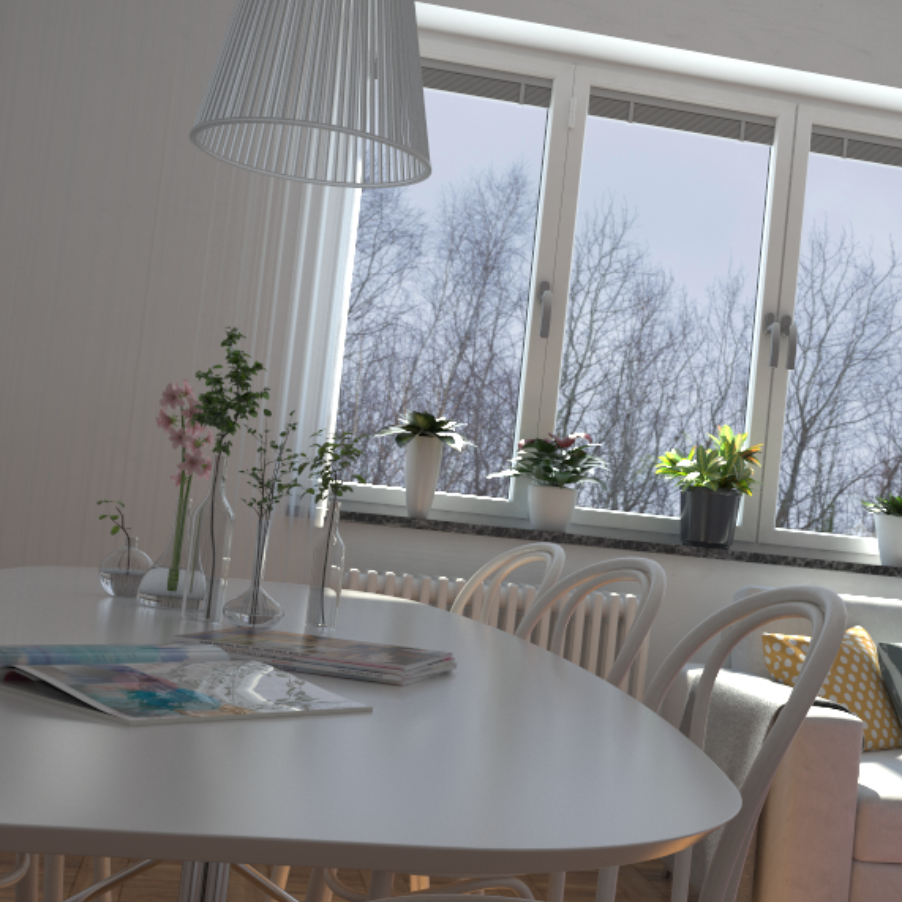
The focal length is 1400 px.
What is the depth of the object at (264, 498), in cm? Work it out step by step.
Edge pixels: (288, 414), (260, 627)
Physical span ≈ 29.8 cm
Span in the image = √((288 - 260)² + (627 - 414)²) = 215 px
Distance = focal length × physical span / span in the image = 1400 × 29.8 / 215 = 194.0 cm
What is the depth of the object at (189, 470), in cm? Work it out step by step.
Edge pixels: (188, 381), (163, 606)
Physical span ≈ 34.7 cm
Span in the image = √((188 - 163)² + (606 - 381)²) = 226 px
Distance = focal length × physical span / span in the image = 1400 × 34.7 / 226 = 215.0 cm
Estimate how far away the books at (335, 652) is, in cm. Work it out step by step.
Edge pixels: (181, 636), (452, 670)
Physical span ≈ 31.2 cm
Span in the image = √((452 - 181)² + (670 - 636)²) = 273 px
Distance = focal length × physical span / span in the image = 1400 × 31.2 / 273 = 160.0 cm
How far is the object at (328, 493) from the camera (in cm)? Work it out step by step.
Edge pixels: (331, 433), (331, 630)
Physical span ≈ 29.6 cm
Span in the image = 630 - 433 = 197 px
Distance = focal length × physical span / span in the image = 1400 × 29.6 / 197 = 210.4 cm
